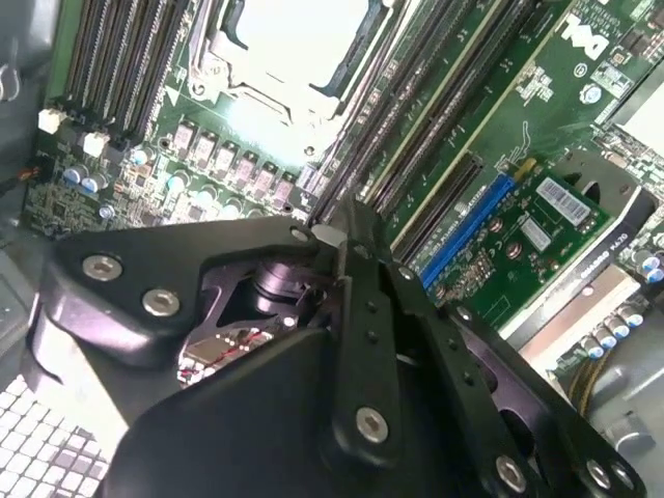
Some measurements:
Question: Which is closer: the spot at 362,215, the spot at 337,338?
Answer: The spot at 337,338

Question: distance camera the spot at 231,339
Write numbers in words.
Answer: Twenty-four centimetres

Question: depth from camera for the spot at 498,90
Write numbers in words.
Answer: Seventeen centimetres

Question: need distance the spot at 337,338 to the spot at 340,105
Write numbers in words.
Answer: Thirteen centimetres

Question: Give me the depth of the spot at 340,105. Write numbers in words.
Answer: Eighteen centimetres

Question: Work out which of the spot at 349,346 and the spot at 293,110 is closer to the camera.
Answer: The spot at 349,346

